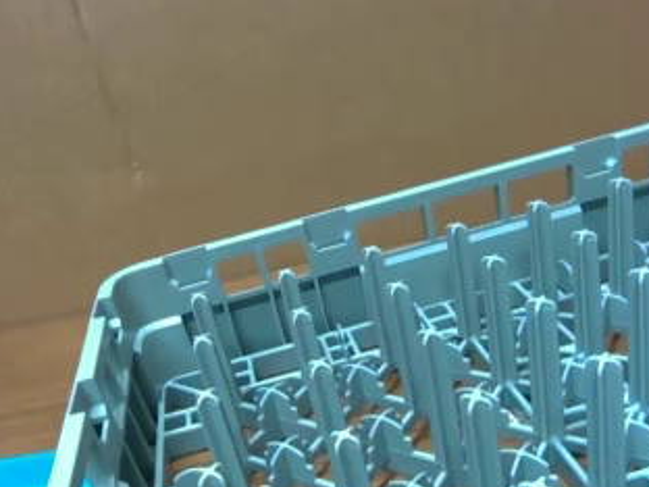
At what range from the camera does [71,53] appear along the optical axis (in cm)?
53.5

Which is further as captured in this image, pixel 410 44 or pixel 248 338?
pixel 410 44

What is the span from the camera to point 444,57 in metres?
0.545

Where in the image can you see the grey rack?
(570, 392)

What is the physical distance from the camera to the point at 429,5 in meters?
0.531

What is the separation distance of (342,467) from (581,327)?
0.206 m

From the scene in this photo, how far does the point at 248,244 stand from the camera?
16.85 inches

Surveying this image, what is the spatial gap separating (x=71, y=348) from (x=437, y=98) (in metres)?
0.373

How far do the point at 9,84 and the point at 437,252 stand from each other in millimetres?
370

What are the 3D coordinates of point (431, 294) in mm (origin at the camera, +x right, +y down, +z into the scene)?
(71, 34, 453)

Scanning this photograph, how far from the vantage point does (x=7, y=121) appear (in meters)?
0.555

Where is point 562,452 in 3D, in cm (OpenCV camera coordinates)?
(11.3, 10.0, 32.1)

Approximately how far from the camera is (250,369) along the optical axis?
0.433m

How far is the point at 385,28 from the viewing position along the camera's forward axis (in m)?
0.535

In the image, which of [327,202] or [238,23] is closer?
[238,23]

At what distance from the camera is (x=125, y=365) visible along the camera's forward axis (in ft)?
1.252

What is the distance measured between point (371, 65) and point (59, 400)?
1.164 feet

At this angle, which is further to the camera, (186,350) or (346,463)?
(186,350)
